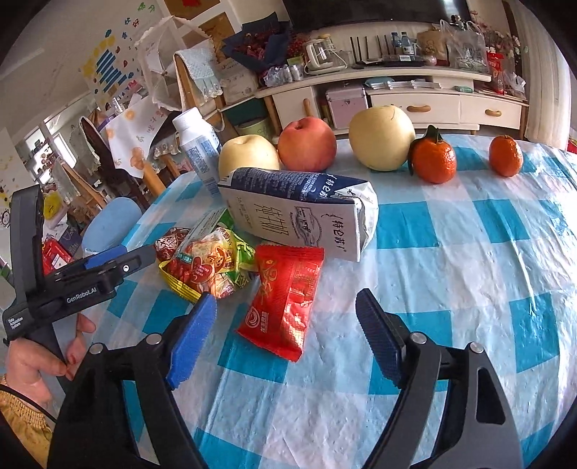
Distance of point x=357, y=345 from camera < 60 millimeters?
no
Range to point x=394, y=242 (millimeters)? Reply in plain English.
Along the camera's viewing axis, point x=394, y=242 is 169 millimeters out.
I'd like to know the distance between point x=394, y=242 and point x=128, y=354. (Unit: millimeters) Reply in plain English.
As the crow flies, point x=394, y=242 to point x=128, y=354 is 191 millimeters.
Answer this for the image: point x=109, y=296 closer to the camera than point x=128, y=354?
no
